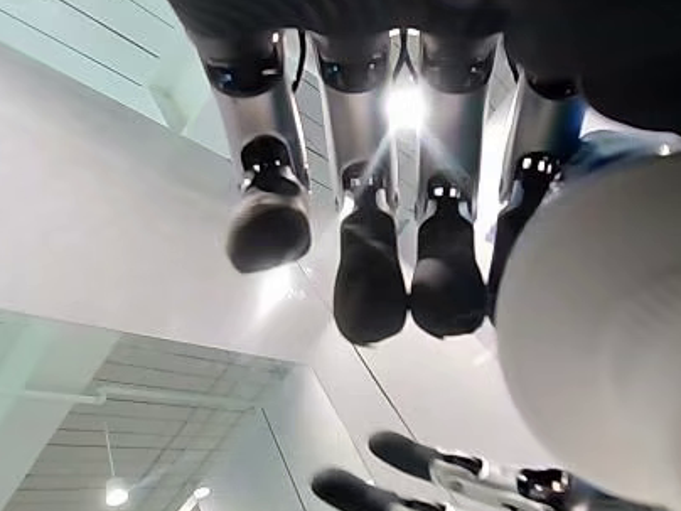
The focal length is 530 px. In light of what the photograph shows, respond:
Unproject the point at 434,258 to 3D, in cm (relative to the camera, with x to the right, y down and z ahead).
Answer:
(2.2, 0.1, 12.2)

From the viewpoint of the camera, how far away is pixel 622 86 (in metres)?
0.064

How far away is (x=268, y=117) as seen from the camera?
114mm

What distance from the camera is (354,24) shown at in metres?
0.073

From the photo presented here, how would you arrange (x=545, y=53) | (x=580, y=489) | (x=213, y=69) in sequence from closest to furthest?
(x=545, y=53) < (x=213, y=69) < (x=580, y=489)

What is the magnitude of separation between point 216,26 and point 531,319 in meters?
0.063

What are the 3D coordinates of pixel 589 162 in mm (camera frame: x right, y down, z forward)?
(50, -19, 99)

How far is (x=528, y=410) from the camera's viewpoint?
0.277 ft

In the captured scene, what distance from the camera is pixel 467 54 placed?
96mm

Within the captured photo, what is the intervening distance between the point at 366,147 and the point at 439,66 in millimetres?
31

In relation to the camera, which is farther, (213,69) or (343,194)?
(343,194)

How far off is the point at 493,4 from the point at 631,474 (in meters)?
0.068

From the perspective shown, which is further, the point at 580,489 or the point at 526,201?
the point at 580,489

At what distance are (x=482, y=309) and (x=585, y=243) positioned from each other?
4.9 cm

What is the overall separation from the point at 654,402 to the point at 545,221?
30 millimetres

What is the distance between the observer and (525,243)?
0.080 metres

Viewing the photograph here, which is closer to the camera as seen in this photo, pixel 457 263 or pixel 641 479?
pixel 641 479

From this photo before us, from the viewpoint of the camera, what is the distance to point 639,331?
0.064 metres

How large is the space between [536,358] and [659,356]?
2.1 centimetres

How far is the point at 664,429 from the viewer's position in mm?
60

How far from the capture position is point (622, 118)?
69 millimetres

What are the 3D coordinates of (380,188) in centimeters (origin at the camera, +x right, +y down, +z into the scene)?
(1.0, -1.7, 13.2)

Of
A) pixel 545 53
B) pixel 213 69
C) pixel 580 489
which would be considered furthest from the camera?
pixel 580 489
